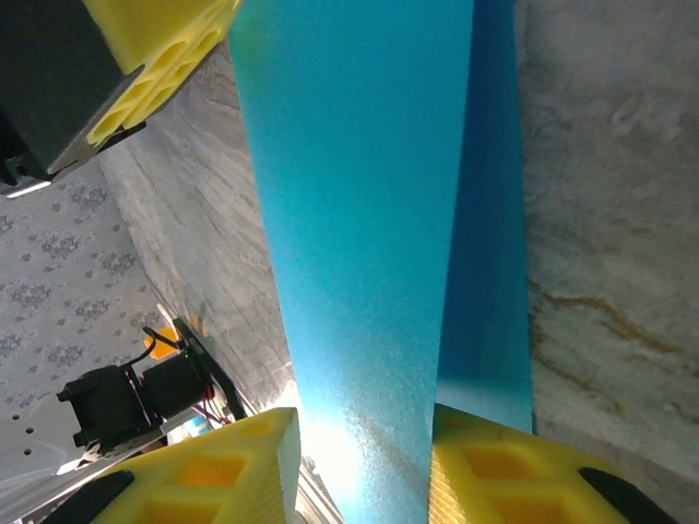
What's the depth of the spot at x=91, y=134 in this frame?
10.1 cm

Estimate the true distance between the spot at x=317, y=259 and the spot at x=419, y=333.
4.2 cm

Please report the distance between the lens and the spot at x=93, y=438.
40.3 cm

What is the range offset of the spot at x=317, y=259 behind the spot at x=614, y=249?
6.2 cm

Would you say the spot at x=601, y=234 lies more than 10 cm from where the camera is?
nope

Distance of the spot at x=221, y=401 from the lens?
46.3 cm

